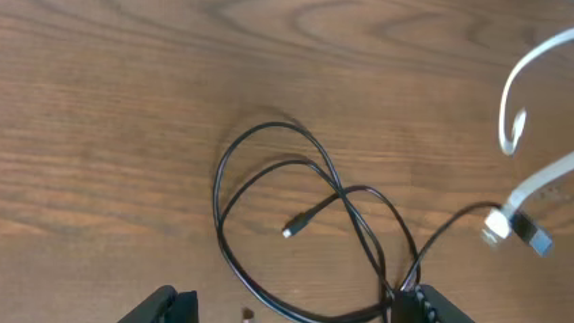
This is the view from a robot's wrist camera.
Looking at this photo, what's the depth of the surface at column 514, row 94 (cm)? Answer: Approx. 55.1 cm
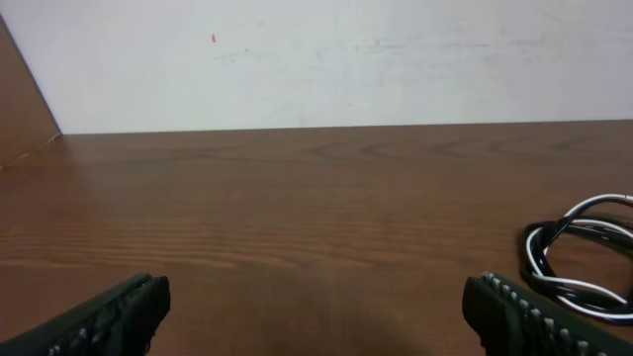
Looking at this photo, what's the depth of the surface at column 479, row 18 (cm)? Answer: Approx. 51.7 cm
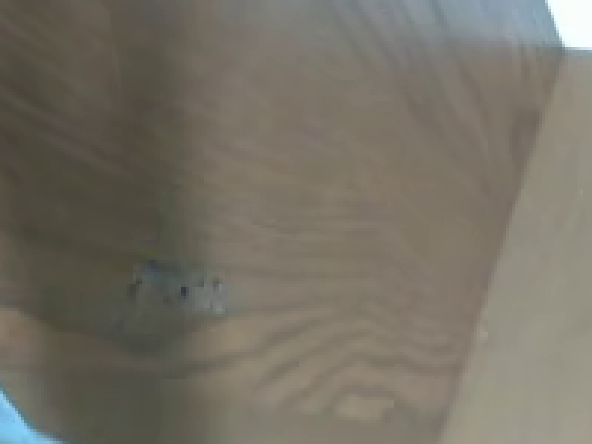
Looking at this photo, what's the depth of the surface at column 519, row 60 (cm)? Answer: Approx. 80.1 cm
